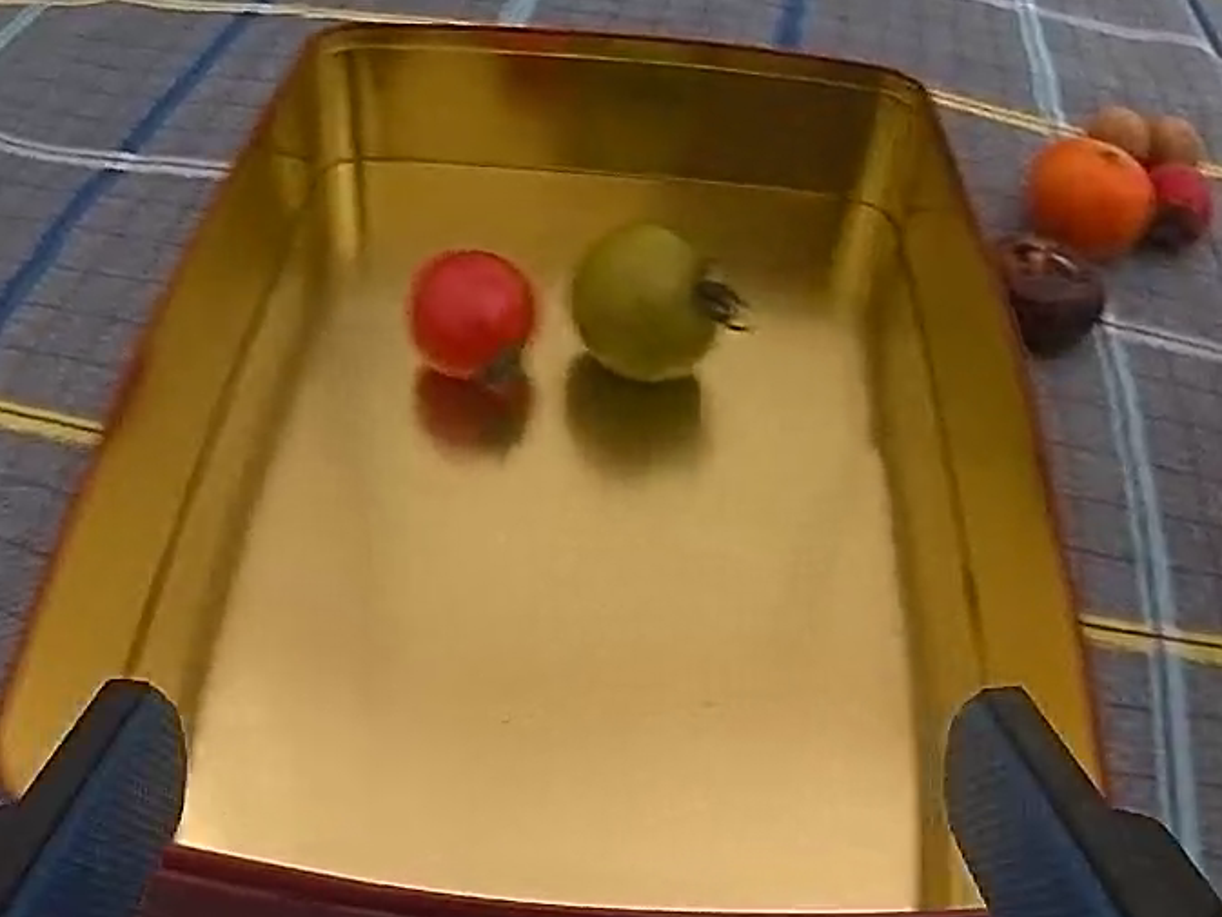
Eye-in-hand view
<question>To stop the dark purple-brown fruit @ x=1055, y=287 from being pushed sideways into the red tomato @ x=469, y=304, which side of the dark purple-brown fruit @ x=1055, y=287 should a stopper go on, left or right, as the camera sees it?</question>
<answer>left</answer>
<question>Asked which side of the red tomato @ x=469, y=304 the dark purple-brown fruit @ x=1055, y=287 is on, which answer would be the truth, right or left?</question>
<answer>right</answer>
